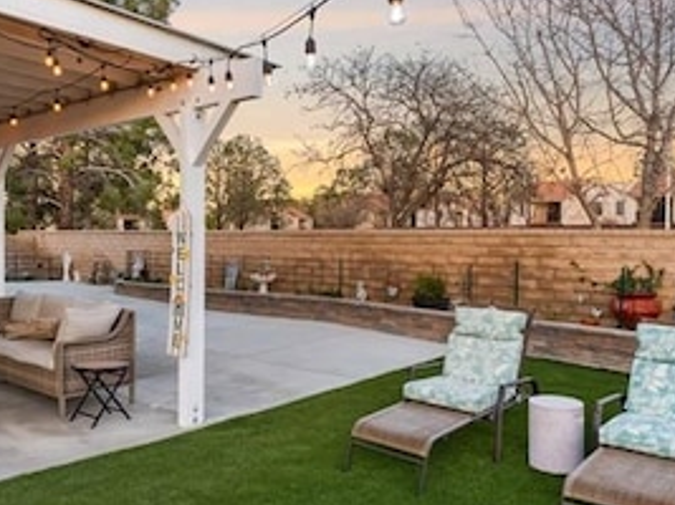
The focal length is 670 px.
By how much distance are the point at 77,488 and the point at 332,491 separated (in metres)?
1.62

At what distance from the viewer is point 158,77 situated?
6236 millimetres

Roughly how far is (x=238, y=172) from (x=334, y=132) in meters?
6.24

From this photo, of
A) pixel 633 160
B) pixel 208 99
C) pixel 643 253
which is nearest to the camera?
pixel 208 99

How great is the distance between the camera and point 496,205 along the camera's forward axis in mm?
16574

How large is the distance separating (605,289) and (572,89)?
5.39 metres

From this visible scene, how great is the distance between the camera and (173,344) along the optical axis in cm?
569

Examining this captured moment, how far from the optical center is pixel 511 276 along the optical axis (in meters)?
10.7

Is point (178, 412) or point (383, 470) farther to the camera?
point (178, 412)

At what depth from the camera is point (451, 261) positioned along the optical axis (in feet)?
37.3

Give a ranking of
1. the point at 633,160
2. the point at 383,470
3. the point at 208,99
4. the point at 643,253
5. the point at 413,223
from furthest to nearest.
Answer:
1. the point at 413,223
2. the point at 633,160
3. the point at 643,253
4. the point at 208,99
5. the point at 383,470

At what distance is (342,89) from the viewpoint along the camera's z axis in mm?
16307

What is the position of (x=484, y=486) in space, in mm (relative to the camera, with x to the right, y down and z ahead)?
(905, 1486, 4416)

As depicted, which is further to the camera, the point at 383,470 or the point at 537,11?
the point at 537,11

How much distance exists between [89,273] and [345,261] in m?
9.64

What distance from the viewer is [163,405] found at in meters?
6.21

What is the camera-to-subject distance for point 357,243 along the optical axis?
12.8 metres

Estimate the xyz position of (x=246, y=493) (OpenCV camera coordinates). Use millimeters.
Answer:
(-588, 1501, 4160)

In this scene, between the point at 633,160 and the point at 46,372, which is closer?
the point at 46,372

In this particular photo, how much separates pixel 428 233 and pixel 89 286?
10.4 meters

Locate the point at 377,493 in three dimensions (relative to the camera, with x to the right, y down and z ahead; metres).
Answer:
(0.23, 1.50, 4.25)

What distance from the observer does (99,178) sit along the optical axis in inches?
912

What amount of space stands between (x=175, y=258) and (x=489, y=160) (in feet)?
37.0
